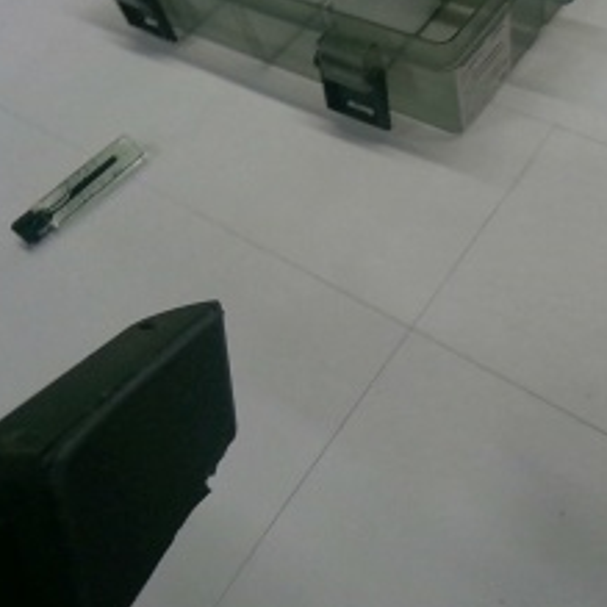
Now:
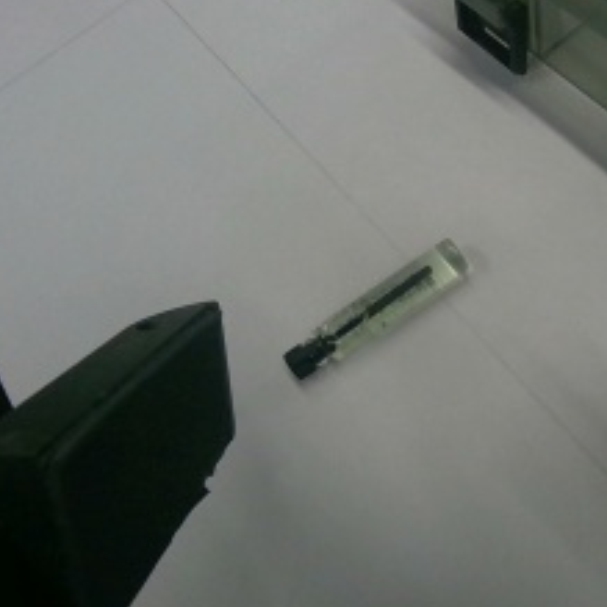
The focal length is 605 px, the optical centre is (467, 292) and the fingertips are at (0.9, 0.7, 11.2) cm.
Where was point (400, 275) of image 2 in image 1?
[91, 164]
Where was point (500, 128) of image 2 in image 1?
[165, 77]
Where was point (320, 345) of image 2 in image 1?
[37, 213]
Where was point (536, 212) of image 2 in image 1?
[191, 115]
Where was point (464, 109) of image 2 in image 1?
[140, 72]
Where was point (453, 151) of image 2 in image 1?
[133, 96]
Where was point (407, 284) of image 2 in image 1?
[100, 170]
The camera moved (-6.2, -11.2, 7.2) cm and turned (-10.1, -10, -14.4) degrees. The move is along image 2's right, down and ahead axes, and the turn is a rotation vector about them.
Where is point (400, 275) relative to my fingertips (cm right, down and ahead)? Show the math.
In image 1: (91, 164)
Lens distortion: small
Without the rotation = (91, 164) rotated by (10.1, 10, 14.4) degrees = (259, -13)
Parallax in y = -13 - 275 = -288 px
Pixels from centre = -13 - 292 = -305 px
Depth = (focal length * move down - pixels from centre * move ahead) / parallax = (605 * (-11.2) - (-305) * 7.2) / (-288) = (-6776 - (-2196)) / (-288) = -4580 / (-288) = 15.9 cm
Right of the camera = (x - centre x) * depth / focal length = (400 - 467) * 15.9 / 605 = -1.8 cm
Down from the camera = (y - centre y) * depth / focal length = (275 - 292) * 15.9 / 605 = -0.4 cm
From the fingertips = (right, down, depth) - fingertips = (-1.8, -0.4, 15.9) - (0.9, 0.7, 11.2) = (-2.7, -1.1, 4.7) cm
Between the fingers? no
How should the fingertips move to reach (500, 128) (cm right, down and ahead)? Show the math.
In image 1: (165, 77)
Lens distortion: small
Without the rotation = (165, 77) rotated by (10.1, 10, 14.4) degrees = (342, -93)
Parallax in y = -93 - 128 = -221 px
Pixels from centre = -93 - 292 = -385 px
Depth = (focal length * move down - pixels from centre * move ahead) / parallax = (605 * (-11.2) - (-385) * 7.2) / (-221) = (-6776 - (-2772)) / (-221) = -4004 / (-221) = 18.1 cm
Right of the camera = (x - centre x) * depth / focal length = (500 - 467) * 18.1 / 605 = 1.0 cm
Down from the camera = (y - centre y) * depth / focal length = (128 - 292) * 18.1 / 605 = -4.9 cm
From the fingertips = (right, down, depth) - fingertips = (1.0, -4.9, 18.1) - (0.9, 0.7, 11.2) = (0.1, -5.6, 6.9) cm
Between the fingers? no
